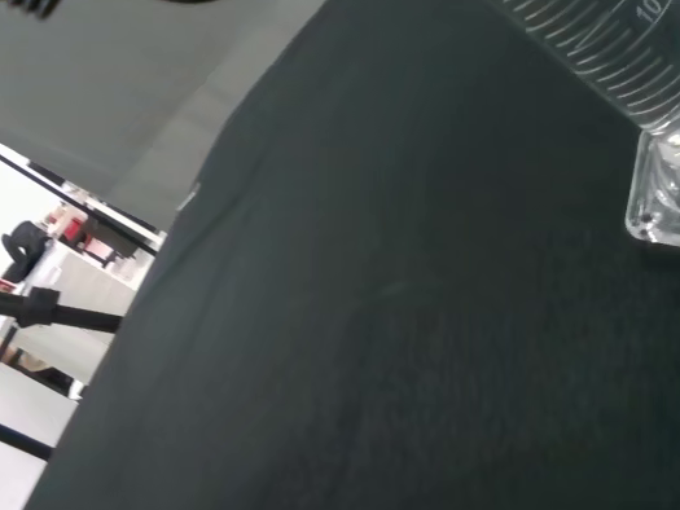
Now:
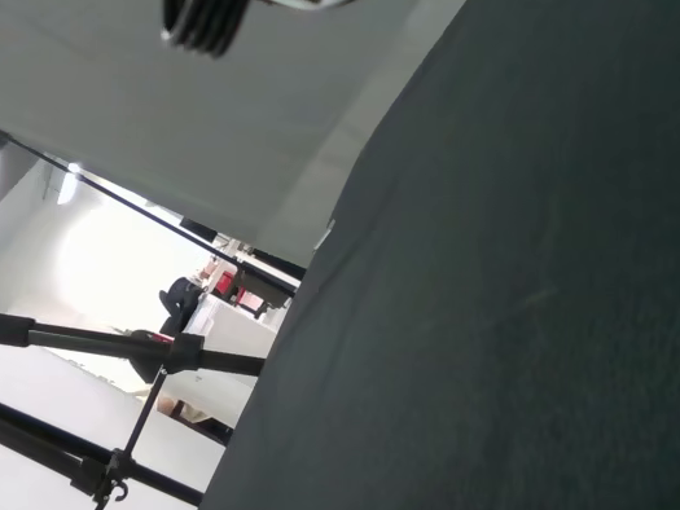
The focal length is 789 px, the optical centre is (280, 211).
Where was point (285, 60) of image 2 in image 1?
[156, 14]
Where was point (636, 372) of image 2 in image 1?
[469, 365]
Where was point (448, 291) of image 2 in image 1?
[312, 274]
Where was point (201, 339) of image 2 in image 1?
[57, 294]
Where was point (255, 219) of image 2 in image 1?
[113, 171]
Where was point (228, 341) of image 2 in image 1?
[77, 292]
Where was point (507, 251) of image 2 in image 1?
[367, 244]
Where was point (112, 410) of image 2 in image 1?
out of view
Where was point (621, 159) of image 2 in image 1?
[470, 177]
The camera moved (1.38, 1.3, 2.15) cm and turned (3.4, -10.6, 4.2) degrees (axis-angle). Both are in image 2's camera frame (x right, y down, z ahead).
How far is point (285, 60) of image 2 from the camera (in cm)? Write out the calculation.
Match in image 1: (156, 14)
Lens distortion: small
Corrected for the turn = (156, 14) rotated by (-3.4, 10.6, -4.2) degrees = (292, 69)
Shift in y = 69 − 60 = 9 px, too small to triangulate
Depth ≈ 146.0 cm
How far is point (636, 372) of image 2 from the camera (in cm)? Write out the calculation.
Match in image 1: (469, 365)
Lens distortion: small
Corrected for the turn = (469, 365) rotated by (-3.4, 10.6, -4.2) degrees = (650, 405)
Shift in y = 405 − 372 = 33 px
Pixels from centre = 405 − 211 = 194 px
Depth = (focal length × move down − pixels from centre × move ahead) ÷ shift = (789 × 1.3 − 194 × 2.15) ÷ 33 = (1025.7 − 417.1) ÷ 33 = 608.6 ÷ 33 = 18.4 cm
